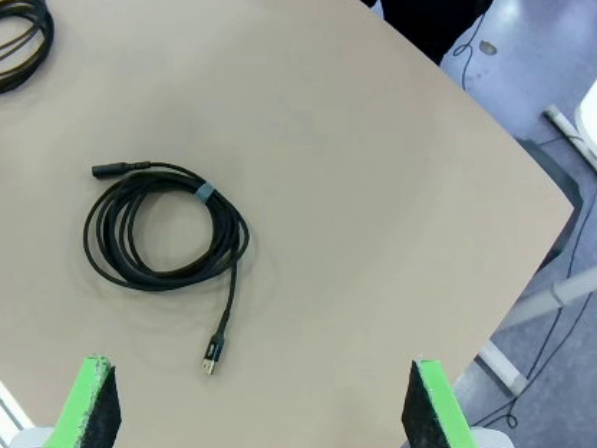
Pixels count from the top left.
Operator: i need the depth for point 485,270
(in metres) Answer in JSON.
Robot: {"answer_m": 0.533}
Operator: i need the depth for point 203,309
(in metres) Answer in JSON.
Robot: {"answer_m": 0.454}
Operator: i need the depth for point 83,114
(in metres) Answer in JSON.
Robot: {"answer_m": 0.500}
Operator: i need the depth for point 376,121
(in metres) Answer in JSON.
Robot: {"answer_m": 0.572}
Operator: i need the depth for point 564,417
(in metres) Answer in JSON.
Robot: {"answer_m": 1.449}
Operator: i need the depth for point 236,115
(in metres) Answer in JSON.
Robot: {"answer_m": 0.536}
